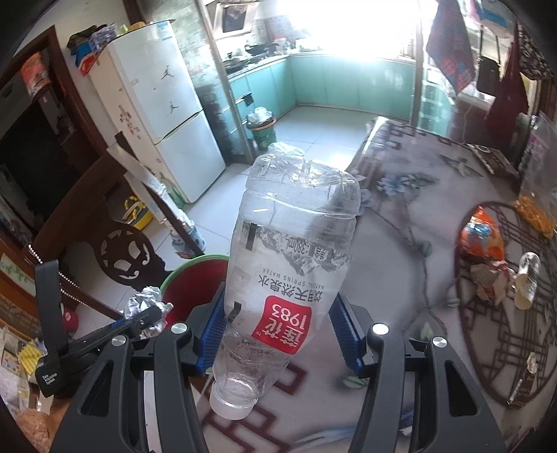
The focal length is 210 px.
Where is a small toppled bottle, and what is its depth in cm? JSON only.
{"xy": [289, 261], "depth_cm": 9.2}
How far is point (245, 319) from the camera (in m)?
0.097
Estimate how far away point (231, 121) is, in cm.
156.5
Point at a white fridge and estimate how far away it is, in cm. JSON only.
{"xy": [140, 77], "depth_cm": 83.2}
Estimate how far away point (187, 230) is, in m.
0.629
